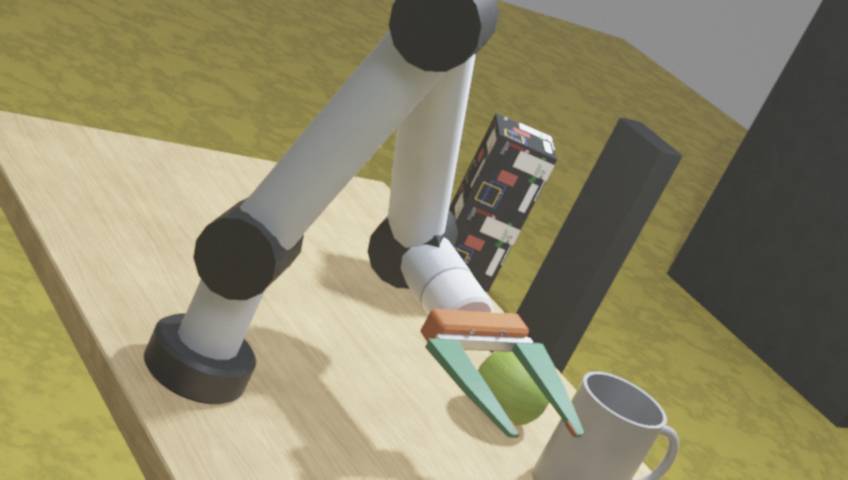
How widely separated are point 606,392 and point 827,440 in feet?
8.159

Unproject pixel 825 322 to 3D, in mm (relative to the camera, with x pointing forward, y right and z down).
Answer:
(3778, 1083, 223)

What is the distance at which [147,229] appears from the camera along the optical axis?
1.397 m

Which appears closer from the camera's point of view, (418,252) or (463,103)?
(463,103)

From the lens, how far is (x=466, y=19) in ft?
3.330

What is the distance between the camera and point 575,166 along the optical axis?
4.854m

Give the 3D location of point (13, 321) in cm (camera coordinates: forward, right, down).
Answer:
(242.7, -71.1, 14.1)

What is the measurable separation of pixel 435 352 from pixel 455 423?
17.7 centimetres

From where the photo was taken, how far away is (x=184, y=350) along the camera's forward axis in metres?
1.148

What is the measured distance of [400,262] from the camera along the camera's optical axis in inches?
50.04

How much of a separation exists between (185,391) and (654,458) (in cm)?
207.1

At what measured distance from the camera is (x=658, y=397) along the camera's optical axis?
11.062ft

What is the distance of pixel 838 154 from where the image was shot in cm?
381.1

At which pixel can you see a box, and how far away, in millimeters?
(499,195), 1492 millimeters

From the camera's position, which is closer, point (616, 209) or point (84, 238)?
point (84, 238)

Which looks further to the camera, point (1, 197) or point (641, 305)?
point (641, 305)

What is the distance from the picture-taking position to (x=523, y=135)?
1.500 metres

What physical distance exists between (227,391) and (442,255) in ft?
0.757
